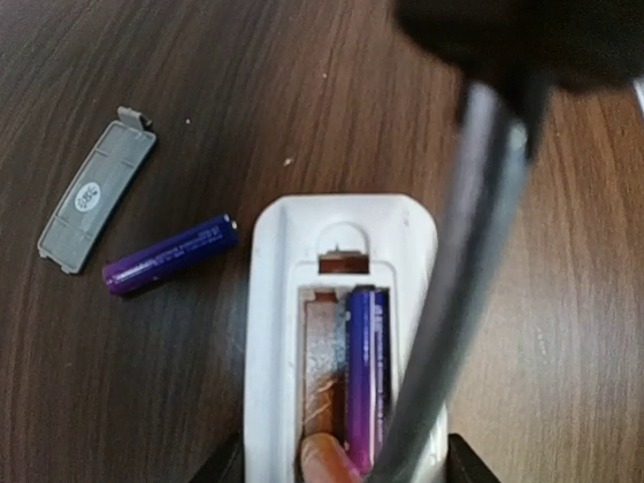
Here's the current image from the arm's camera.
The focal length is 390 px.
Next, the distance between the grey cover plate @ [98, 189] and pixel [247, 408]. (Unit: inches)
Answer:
3.6 inches.
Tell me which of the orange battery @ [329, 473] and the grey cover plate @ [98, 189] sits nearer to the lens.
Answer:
The orange battery.
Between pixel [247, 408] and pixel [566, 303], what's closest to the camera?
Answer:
Pixel [247, 408].
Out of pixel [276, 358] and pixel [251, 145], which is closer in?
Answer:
Pixel [276, 358].
